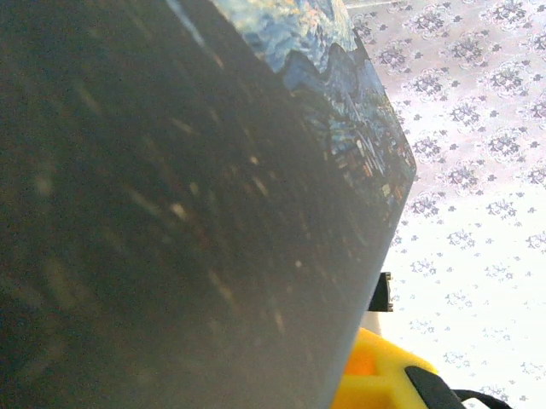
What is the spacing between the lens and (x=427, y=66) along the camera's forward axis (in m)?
0.63

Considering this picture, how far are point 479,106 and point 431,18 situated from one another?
0.621 feet

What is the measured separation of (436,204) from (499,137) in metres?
0.16

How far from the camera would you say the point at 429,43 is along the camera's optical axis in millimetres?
626

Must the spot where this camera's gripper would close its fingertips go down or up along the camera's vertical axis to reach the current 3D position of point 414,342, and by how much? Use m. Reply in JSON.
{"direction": "down", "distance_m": 0.236}

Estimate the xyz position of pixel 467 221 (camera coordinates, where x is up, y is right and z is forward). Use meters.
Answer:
(-0.030, 0.357, 0.622)

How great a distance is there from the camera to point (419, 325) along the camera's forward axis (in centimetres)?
65.3

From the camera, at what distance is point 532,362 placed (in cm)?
60.3

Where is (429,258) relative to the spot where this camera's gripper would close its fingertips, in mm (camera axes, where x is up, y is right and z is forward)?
(-68, 293, 550)

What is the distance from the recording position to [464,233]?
625mm

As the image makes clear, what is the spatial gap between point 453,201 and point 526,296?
8.35 inches

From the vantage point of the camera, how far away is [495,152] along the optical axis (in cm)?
60.5

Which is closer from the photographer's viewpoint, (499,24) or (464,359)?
(499,24)

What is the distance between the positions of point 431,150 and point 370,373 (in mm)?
651

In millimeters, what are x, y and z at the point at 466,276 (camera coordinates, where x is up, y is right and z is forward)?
(-135, 357, 627)

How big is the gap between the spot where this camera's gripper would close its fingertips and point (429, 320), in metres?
0.66

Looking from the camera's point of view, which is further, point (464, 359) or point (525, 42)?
point (464, 359)

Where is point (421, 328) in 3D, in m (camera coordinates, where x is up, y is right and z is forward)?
(-0.243, 0.282, 0.652)

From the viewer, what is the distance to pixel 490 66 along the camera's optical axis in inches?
23.62

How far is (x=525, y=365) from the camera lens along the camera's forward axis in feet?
1.99

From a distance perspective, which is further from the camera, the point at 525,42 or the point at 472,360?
the point at 472,360

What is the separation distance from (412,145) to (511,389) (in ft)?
1.61

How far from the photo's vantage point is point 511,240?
604 millimetres

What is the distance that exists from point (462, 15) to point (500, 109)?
18.6 centimetres
